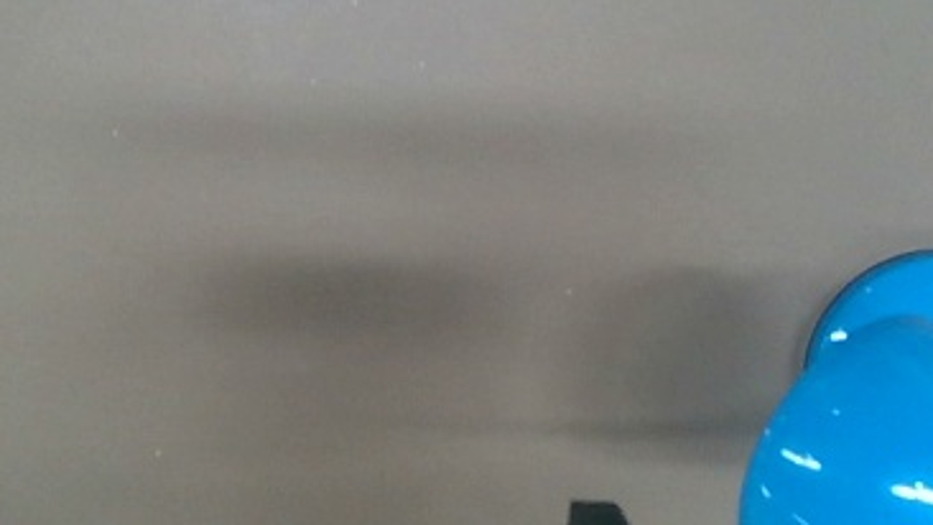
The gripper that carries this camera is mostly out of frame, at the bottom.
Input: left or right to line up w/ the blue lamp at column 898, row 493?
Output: right
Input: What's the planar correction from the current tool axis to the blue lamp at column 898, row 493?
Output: 191 mm right, 66 mm down
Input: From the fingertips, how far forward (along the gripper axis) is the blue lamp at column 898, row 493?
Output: about 148 mm
